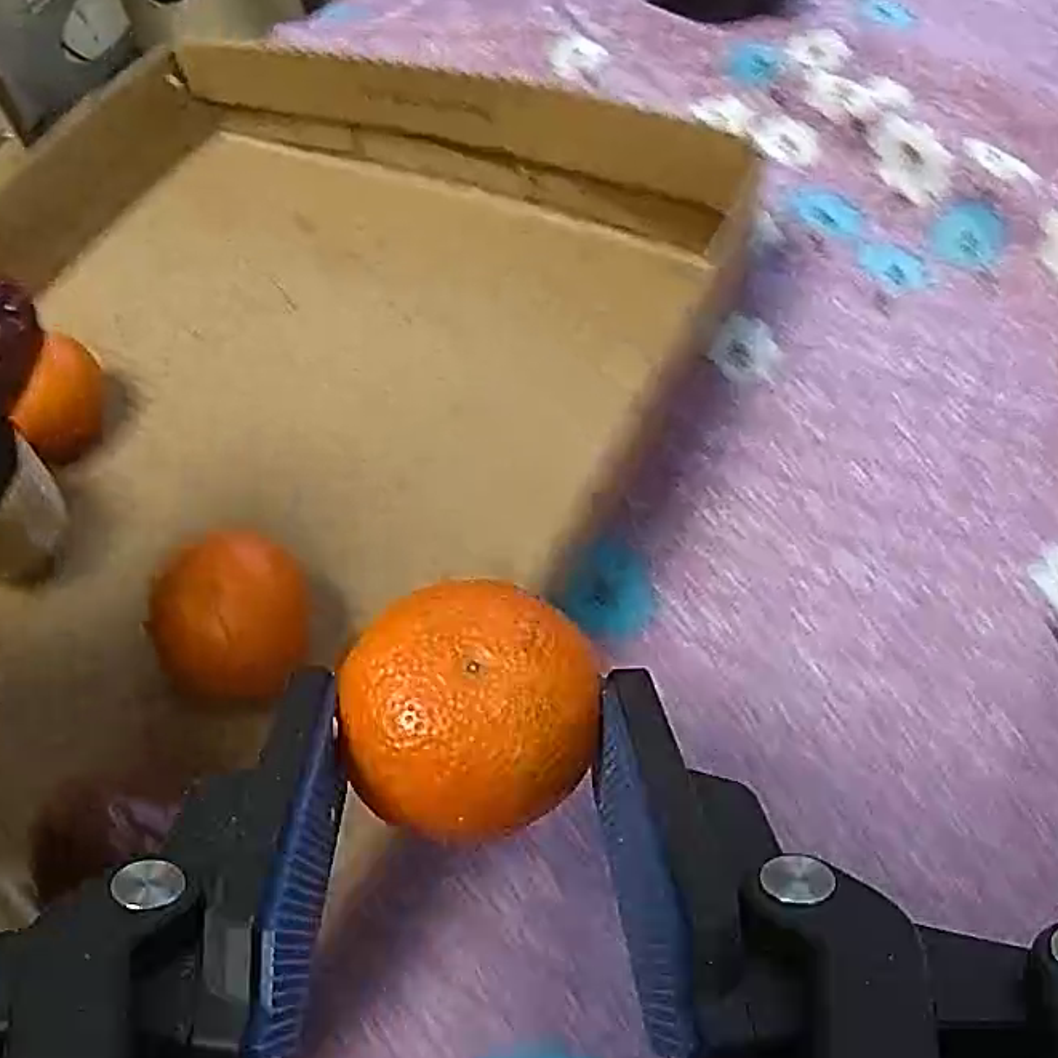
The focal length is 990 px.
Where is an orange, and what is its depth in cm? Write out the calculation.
Location: (471, 703)
Edge pixels: (463, 579), (483, 842)
Size in the image = sqrt((483 - 463)^2 + (842 - 579)^2) = 264 px
Physical size: about 3.1 cm
Distance = focal length * physical size / size in the image = 990 * 3.1 / 264 = 11.6 cm
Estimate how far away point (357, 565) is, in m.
0.21
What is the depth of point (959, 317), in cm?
22.2
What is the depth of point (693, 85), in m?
0.30
